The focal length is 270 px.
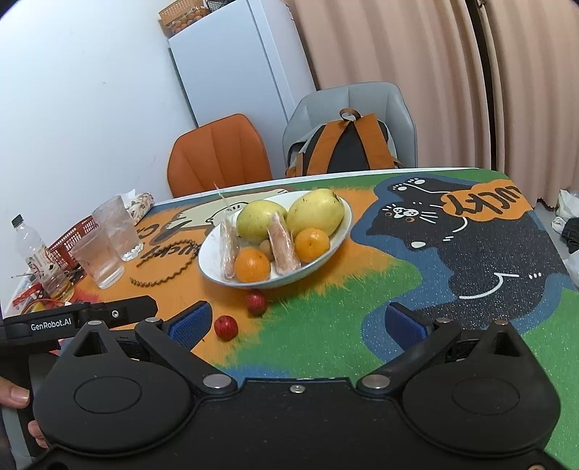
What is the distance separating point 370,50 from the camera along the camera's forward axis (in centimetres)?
117.3

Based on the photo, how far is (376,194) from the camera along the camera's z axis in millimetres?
431

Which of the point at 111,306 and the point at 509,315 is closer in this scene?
the point at 111,306

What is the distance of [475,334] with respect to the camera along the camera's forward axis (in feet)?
0.251

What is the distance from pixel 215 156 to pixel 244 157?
15.8 cm

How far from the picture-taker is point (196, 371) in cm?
5.9

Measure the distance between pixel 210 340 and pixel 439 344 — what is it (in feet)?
0.814

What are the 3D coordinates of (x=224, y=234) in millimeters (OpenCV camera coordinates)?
(-95, -5, 343)

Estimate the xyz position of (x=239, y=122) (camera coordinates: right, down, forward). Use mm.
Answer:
(-261, -521, 1112)

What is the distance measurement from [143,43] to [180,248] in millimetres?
1168

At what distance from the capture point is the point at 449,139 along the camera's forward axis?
4.253ft

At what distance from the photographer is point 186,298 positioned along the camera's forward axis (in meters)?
0.336

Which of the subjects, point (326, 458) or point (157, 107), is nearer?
point (326, 458)

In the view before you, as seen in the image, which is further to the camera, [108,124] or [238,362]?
[108,124]

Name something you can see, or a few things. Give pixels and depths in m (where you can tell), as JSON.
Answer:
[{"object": "white bowl", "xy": [338, 233]}, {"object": "backpack", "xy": [347, 144], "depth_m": 0.757}, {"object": "red basket", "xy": [72, 235], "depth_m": 0.587}, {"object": "bottle", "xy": [32, 249]}]

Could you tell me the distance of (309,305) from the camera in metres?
0.271

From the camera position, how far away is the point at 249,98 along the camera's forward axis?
1097mm

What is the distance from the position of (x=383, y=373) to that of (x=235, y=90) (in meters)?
1.288
